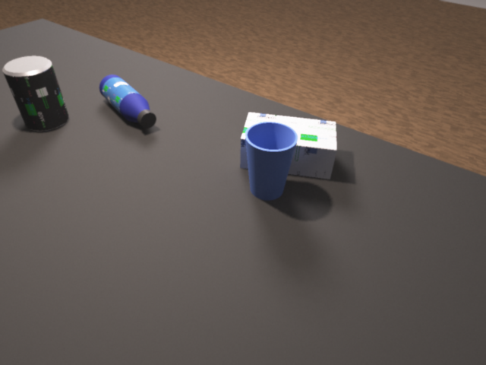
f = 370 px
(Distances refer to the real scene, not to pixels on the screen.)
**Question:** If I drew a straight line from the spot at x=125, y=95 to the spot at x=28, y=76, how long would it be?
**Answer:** 0.151 meters

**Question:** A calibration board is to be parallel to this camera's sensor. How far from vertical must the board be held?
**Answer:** 41°

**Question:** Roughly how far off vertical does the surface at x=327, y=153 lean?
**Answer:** 1°

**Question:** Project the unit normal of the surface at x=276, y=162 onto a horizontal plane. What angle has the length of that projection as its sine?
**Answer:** 83°

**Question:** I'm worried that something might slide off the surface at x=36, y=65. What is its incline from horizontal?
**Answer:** 0°

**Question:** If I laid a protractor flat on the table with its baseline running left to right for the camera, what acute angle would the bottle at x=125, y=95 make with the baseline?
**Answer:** 52°

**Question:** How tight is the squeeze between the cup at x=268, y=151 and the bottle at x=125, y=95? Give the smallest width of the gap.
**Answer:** 0.214 meters

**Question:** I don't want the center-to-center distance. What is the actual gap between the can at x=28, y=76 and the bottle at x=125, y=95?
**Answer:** 0.071 meters

